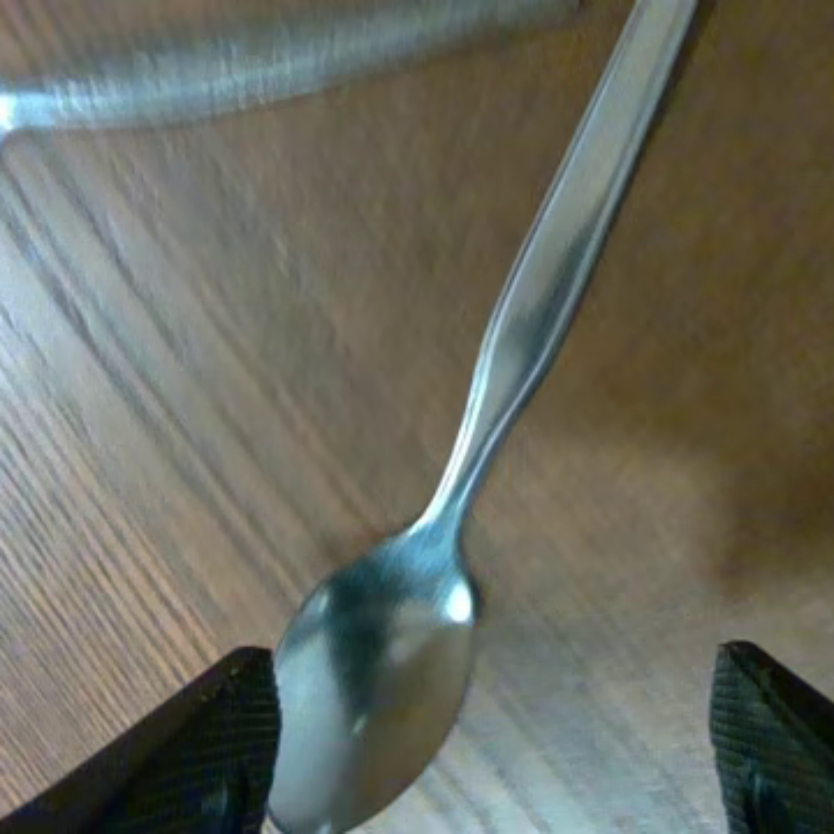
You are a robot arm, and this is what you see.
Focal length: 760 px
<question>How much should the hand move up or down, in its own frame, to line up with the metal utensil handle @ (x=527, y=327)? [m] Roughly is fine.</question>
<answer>Up 0.04 metres.</answer>
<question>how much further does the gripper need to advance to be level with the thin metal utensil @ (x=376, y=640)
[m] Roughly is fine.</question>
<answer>0.02 metres.</answer>
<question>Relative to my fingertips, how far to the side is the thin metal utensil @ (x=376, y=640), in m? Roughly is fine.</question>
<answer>Left 0.02 metres.</answer>
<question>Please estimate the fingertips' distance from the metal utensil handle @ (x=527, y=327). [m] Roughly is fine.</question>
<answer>0.05 metres.</answer>
